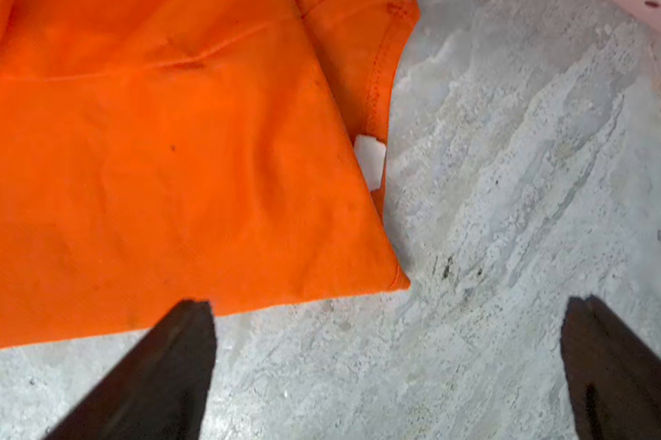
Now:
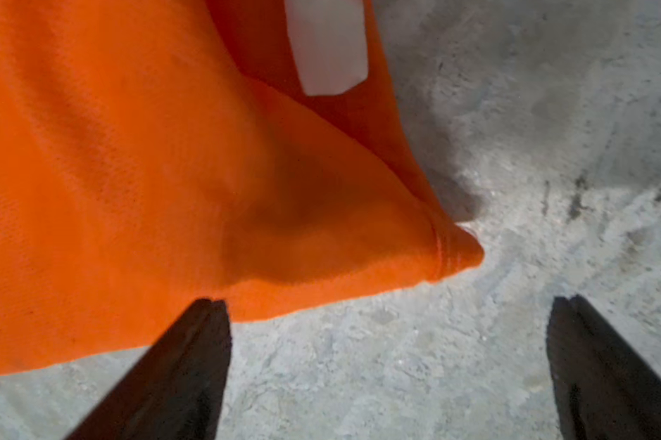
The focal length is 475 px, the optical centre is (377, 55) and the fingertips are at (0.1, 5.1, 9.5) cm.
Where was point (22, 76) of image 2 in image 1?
[258, 147]
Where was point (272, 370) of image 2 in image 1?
[270, 360]
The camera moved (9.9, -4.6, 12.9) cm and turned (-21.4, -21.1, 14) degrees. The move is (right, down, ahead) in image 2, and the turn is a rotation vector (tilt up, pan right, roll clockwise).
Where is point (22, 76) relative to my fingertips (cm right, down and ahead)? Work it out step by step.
In image 1: (258, 147)
Lens distortion: small
Without the rotation = (258, 147) rotated by (21.4, 21.1, -14) degrees = (439, -29)
Disparity in x = 439 - 22 = 417 px
Pixels from centre = 439 - 377 = 62 px
Depth = (focal length * move right - pixels from centre * move ahead) / disparity = (475 * 9.9 - 62 * 12.9) / 417 = (4702.5 - 799.8) / 417 = 3902.7 / 417 = 9.4 cm
Right of the camera = (x - centre x) * depth / focal length = (22 - 377) * 9.4 / 475 = -7.0 cm
Down from the camera = (y - centre y) * depth / focal length = (76 - 55) * 9.4 / 475 = 0.4 cm
From the fingertips = (right, down, depth) - fingertips = (-7.0, 0.4, 9.4) - (0.1, 5.1, 9.5) = (-7.1, -4.7, -0.1) cm
Between the fingers? no
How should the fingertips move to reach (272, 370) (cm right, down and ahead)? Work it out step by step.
In image 1: (270, 360)
Lens distortion: small
Without the rotation = (270, 360) rotated by (21.4, 21.1, -14) degrees = (497, 146)
Disparity in x = 497 - 272 = 225 px
Pixels from centre = 497 - 377 = 120 px
Depth = (focal length * move right - pixels from centre * move ahead) / disparity = (475 * 9.9 - 120 * 12.9) / 225 = (4702.5 - 1548) / 225 = 3154.5 / 225 = 14.0 cm
Right of the camera ≈ -3.1 cm
Down from the camera ≈ 8.7 cm
From the fingertips = (right, down, depth) - fingertips = (-3.1, 8.7, 14.0) - (0.1, 5.1, 9.5) = (-3.2, 3.6, 4.5) cm
Between the fingers? no
